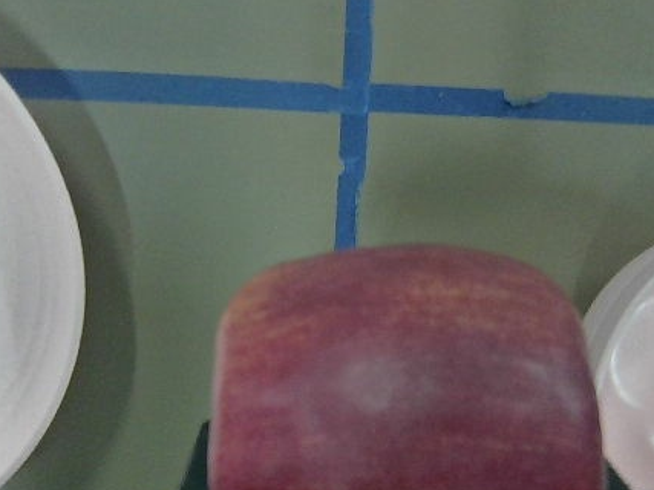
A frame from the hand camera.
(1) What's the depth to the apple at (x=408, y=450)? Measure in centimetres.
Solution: Roughly 11.8cm.
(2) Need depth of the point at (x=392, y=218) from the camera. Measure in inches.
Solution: It's 10.2in away.
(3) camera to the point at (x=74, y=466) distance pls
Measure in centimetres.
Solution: It's about 26.1cm away.
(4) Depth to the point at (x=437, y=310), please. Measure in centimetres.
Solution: It's 13.0cm away.
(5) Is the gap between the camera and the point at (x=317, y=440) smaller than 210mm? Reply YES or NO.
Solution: YES.
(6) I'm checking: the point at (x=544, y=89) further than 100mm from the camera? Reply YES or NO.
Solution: YES.
